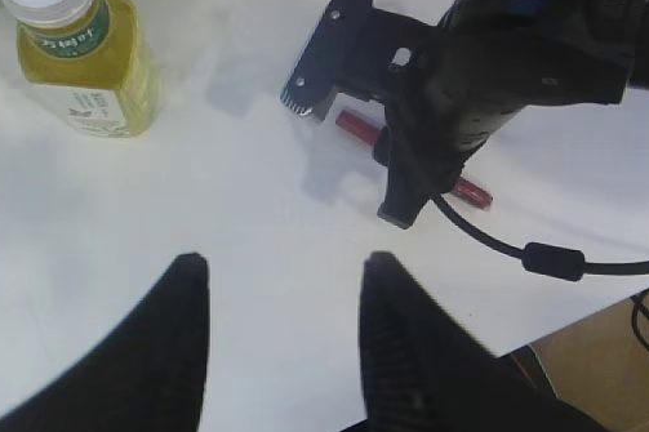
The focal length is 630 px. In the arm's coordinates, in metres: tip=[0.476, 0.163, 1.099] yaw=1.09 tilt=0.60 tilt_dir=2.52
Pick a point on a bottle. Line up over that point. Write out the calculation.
Bottle: at (83, 50)
Spot straight below the gripper: (236, 278)
Gap right in the picture: about -0.082 m
Gap up in the picture: about 0.113 m
Picture right, in the arm's axes = (cos(yaw), sin(yaw)) = (cos(1.09), sin(1.09)) = (0.462, 0.887)
Picture up, in the arm's axes = (-sin(yaw), cos(yaw)) = (-0.887, 0.462)
Move = gap right * picture right + gap up * picture up = -0.082 * (0.462, 0.887) + 0.113 * (-0.887, 0.462) = (-0.138, -0.021) m
New position = tip + move = (0.476, 0.163) + (-0.138, -0.021) = (0.338, 0.142) m
Length of the move = sqrt((-0.138)^2 + (-0.021)^2) = 0.140 m
Lined up before the move (within 0.02 m)? 0.140 >= 0.02, so no
